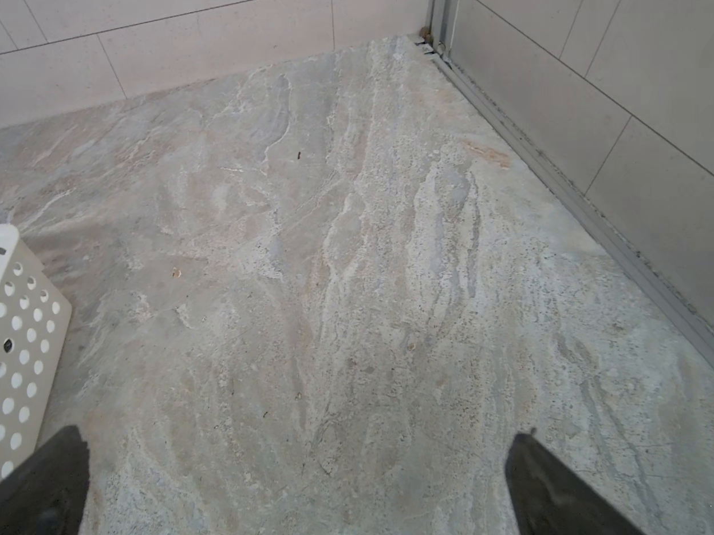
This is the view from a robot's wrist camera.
For the fingers to line up with the bin at pixel (6, 342), the hand should shift 202 millimeters to the left.
